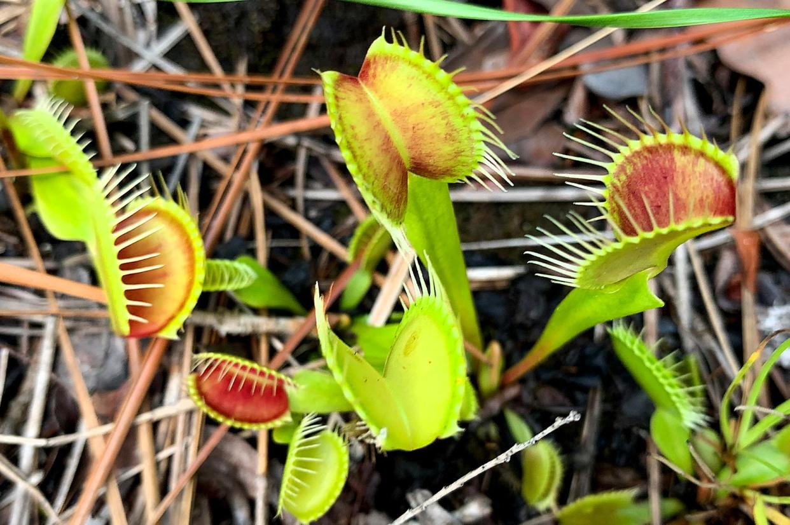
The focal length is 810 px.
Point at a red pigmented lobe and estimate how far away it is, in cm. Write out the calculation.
Position in the image: (666, 185)
Edges: (607, 196), (733, 182)
Size in pixels = √((733 - 607)² + (196 - 182)²) = 127 px
True size ≈ 2.1 cm
Distance = focal length · true size / size in pixels = 810 · 2.1 / 127 = 13.4 cm
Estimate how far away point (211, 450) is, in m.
0.18
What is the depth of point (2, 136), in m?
0.19
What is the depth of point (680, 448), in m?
0.17
